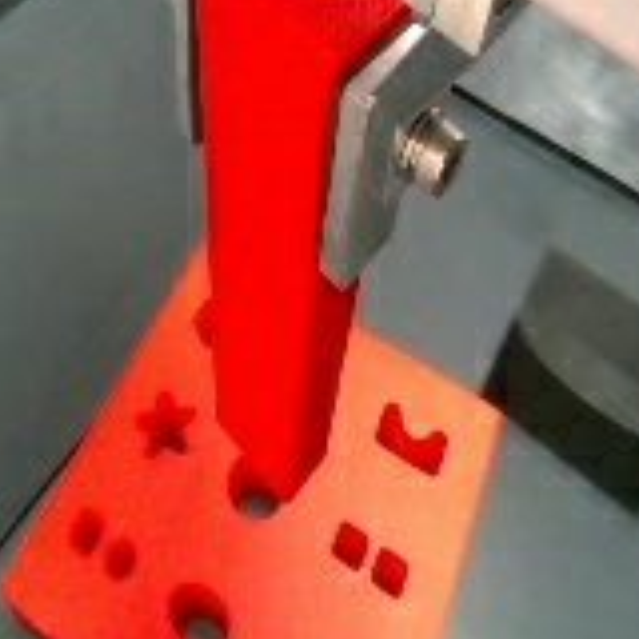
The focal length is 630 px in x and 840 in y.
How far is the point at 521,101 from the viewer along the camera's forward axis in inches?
24.36

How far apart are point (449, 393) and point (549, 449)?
9.8cm

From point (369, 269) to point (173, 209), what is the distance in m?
0.169

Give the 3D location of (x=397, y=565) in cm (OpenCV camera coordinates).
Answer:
(4.5, 10.9, 38.2)

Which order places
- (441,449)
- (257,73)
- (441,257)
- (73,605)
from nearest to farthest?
(257,73) → (73,605) → (441,449) → (441,257)

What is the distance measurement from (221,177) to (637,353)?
16.97 inches

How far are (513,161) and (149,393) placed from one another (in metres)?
0.386

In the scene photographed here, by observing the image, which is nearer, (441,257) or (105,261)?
(105,261)

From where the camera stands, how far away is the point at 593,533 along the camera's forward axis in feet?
1.482

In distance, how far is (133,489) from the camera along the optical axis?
0.377 m

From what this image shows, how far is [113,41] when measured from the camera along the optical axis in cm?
44.6

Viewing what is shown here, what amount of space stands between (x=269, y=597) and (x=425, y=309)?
237mm

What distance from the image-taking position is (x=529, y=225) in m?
0.575

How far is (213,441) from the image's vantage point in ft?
1.305

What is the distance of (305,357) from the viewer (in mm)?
184

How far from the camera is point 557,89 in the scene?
60.8 centimetres

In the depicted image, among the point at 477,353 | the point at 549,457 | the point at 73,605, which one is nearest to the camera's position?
the point at 73,605

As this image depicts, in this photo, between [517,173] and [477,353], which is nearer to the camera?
[477,353]

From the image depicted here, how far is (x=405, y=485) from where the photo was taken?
0.397 metres

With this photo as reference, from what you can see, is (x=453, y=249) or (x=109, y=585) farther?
(x=453, y=249)

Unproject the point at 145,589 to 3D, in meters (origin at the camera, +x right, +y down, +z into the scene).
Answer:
(-0.100, 0.116, 0.352)

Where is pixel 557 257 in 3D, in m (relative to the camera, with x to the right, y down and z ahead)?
(0.184, -0.037, 0.514)

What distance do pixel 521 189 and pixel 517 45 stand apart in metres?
0.110
